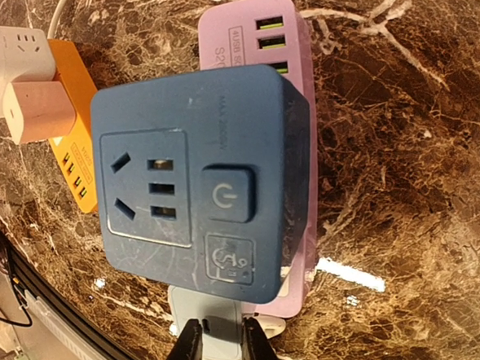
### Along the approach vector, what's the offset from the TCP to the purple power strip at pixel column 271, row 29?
Approximately 64 mm.

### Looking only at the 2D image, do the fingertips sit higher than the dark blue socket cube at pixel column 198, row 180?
No.

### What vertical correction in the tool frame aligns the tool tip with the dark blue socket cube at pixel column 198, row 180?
Up: 60 mm.

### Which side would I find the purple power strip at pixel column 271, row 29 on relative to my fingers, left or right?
Right.

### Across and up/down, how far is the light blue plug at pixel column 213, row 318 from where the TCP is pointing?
Left: 3 mm / up: 10 mm.

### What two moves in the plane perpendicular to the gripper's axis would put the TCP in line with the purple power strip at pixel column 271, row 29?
Right: 21 mm / up: 103 mm.

